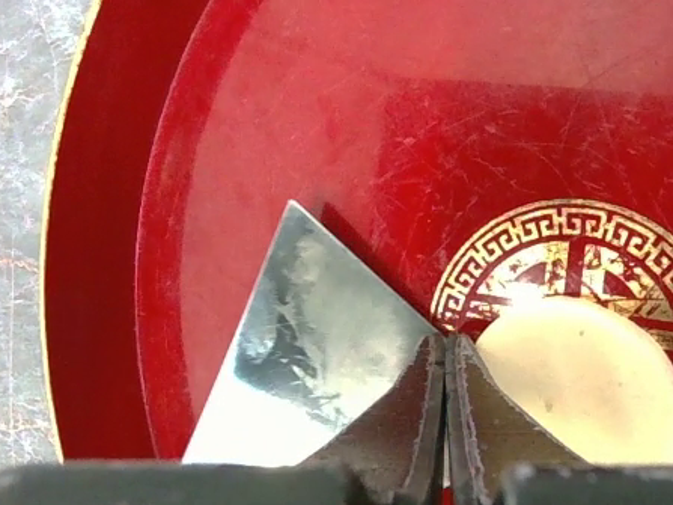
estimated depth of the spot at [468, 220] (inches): 6.0
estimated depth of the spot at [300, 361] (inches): 7.0
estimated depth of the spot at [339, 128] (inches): 6.8
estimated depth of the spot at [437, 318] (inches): 6.2
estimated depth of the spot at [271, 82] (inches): 7.3
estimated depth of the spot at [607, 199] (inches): 5.2
